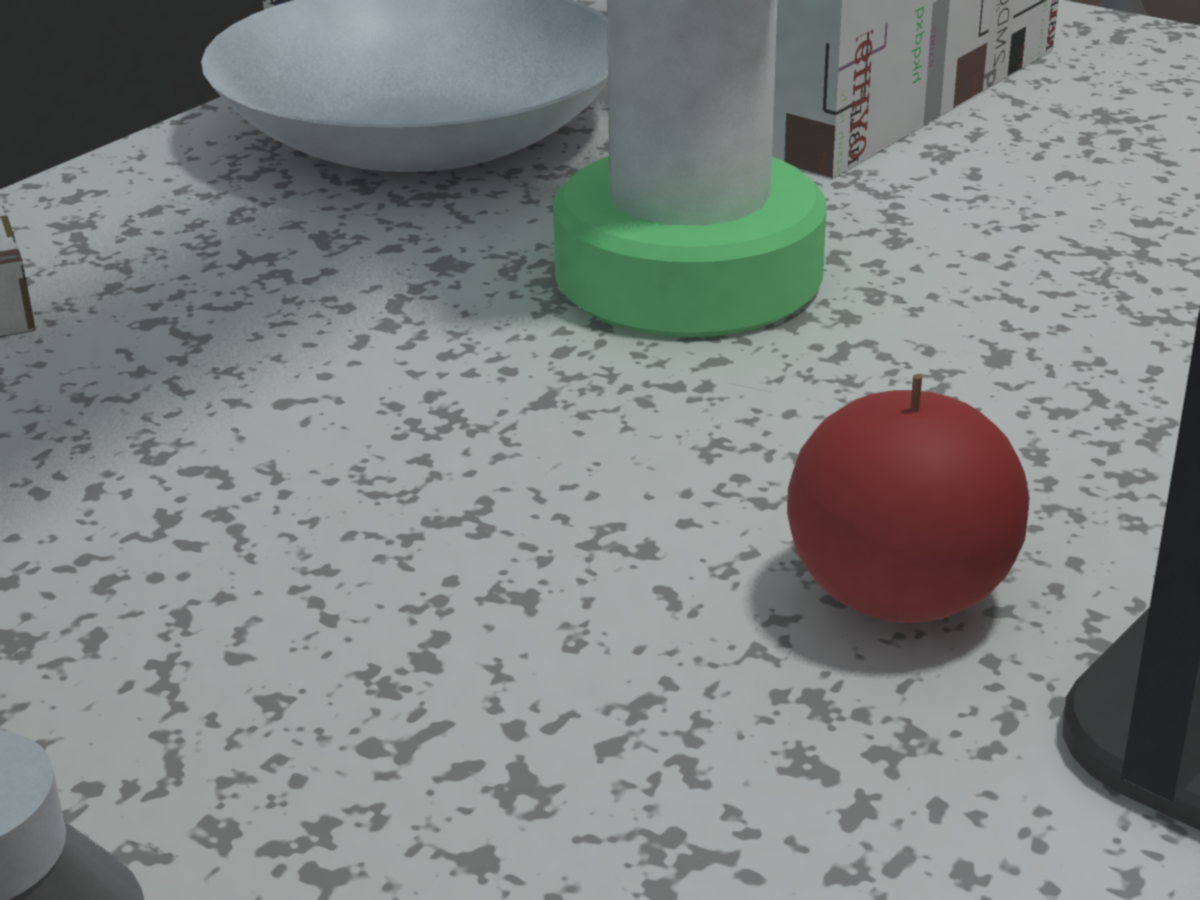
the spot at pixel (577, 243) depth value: 67.2 centimeters
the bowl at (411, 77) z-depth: 87.8 centimeters
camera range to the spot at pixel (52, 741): 48.9 centimeters
